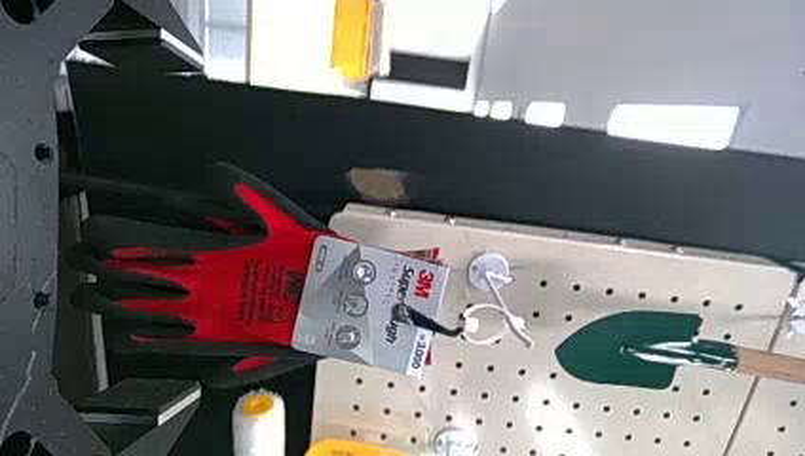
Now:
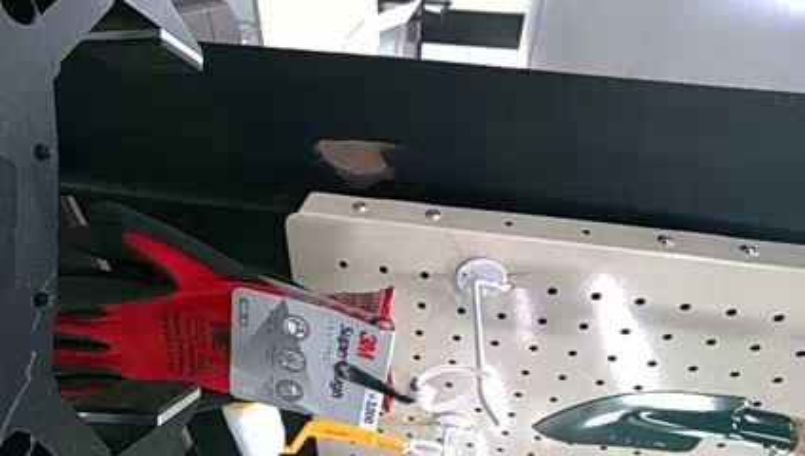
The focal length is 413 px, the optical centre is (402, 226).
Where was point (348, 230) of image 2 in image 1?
[382, 228]
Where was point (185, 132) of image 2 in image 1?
[235, 156]
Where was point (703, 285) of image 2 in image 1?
[653, 277]
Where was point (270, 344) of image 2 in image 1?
[338, 290]
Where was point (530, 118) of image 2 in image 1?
[517, 155]
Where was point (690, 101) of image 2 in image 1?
[622, 146]
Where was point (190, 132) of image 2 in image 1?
[240, 157]
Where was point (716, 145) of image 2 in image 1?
[643, 178]
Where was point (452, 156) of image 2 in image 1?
[459, 183]
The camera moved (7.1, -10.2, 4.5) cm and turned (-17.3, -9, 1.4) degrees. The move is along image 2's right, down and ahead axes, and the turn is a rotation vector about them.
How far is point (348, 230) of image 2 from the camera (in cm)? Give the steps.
Same point in image 1: (382, 228)
Lens distortion: small
Corrected for the turn = (382, 228) rotated by (17.3, 9, -1.4) degrees = (447, 99)
Parallax in y = 99 - 230 = -131 px
Pixels from centre = 99 - 226 = -127 px
Depth = (focal length × move down - pixels from centre × move ahead) / parallax = (413 × (-10.2) - (-127) × 4.5) / (-131) = (-4212.6 - (-571.5)) / (-131) = -3641.1 / (-131) = 27.8 cm
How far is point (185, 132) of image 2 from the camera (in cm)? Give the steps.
Same point in image 1: (235, 156)
Lens distortion: small
Corrected for the turn = (235, 156) rotated by (17.3, 9, -1.4) degrees = (291, 28)
Parallax in x = 291 - 185 = 106 px
Pixels from centre = 291 - 402 = -111 px
Depth = (focal length × move right - pixels from centre × move ahead) / parallax = (413 × 7.1 - (-111) × 4.5) / 106 = (2932.3 - (-499.5)) / 106 = 3431.8 / 106 = 32.4 cm
